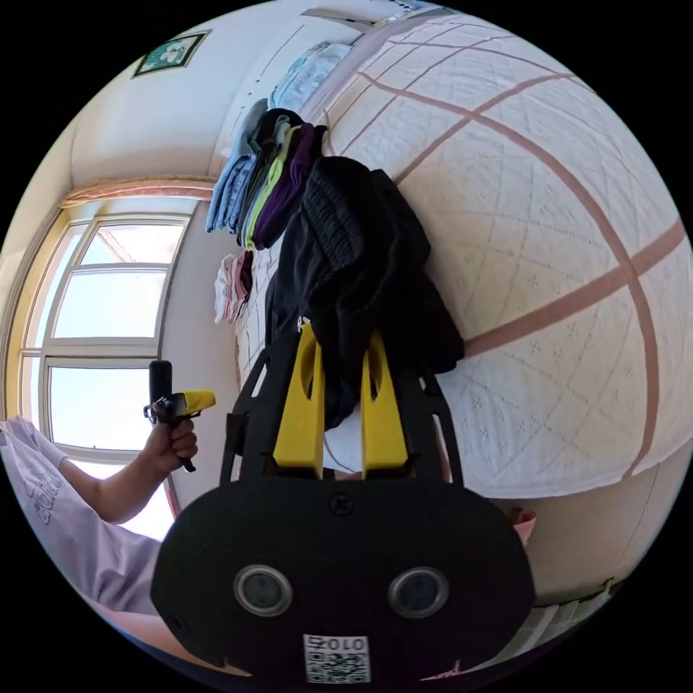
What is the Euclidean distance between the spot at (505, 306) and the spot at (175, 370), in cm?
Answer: 156 cm
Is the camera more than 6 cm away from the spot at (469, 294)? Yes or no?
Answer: yes
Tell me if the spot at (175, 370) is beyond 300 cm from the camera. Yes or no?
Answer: no
